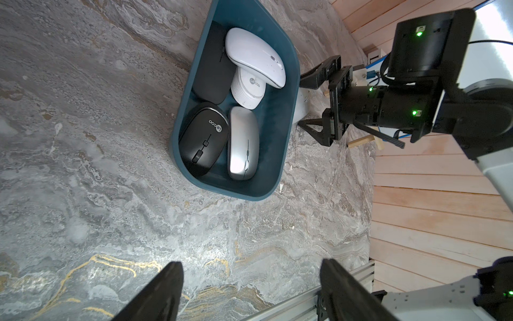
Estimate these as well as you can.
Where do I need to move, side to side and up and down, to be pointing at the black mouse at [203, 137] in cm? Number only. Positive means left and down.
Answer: (+6.1, -1.2)
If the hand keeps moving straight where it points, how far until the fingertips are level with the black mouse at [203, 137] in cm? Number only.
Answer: 15.8
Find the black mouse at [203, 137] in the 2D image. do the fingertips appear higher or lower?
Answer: lower
